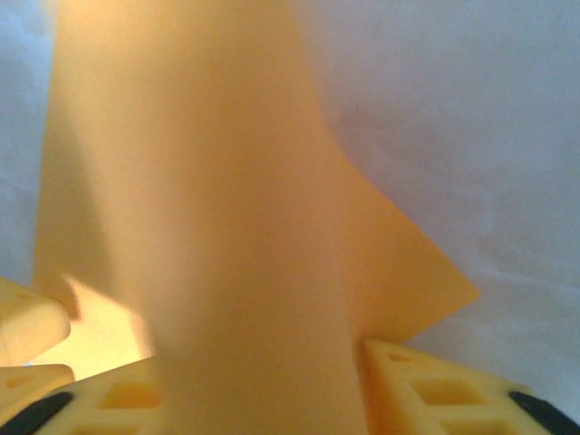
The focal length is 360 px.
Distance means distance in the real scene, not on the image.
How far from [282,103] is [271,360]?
0.070 meters

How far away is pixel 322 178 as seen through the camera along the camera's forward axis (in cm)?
8.3

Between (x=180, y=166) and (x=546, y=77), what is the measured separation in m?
0.083

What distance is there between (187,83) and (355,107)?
43 mm

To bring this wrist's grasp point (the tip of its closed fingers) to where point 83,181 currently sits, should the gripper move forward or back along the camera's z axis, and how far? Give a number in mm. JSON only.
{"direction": "forward", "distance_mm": 19}

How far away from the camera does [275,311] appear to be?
0.317 feet

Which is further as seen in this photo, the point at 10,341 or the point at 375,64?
the point at 10,341

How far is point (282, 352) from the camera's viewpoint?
99 mm

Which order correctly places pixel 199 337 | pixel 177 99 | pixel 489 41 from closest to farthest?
pixel 489 41 < pixel 177 99 < pixel 199 337

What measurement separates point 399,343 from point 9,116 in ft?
0.456

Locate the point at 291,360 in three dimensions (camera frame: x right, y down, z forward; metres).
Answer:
(0.000, 0.039, 0.099)

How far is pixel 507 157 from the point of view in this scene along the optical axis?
0.222 feet

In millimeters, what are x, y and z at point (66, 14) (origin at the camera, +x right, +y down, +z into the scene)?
(-61, -56, 96)

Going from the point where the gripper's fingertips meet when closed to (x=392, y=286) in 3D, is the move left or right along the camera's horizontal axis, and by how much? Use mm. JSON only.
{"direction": "right", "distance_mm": 24}

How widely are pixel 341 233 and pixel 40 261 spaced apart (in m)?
0.119

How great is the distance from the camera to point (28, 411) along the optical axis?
5.8 cm

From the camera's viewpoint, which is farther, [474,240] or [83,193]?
[83,193]

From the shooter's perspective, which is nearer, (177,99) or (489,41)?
(489,41)

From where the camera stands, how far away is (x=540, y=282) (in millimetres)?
72

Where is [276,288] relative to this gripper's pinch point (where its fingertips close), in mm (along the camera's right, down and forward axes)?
(-4, -17, 2)

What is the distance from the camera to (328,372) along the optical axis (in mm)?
95

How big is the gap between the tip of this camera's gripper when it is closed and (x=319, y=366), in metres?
0.009

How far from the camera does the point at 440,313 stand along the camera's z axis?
8.2 cm

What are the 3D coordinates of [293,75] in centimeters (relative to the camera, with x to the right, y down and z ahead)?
(0.1, -3.2, 7.8)

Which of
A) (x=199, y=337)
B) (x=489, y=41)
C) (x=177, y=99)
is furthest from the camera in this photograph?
(x=199, y=337)

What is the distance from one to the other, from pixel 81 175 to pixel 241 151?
59 millimetres

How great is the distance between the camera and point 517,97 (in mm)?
64
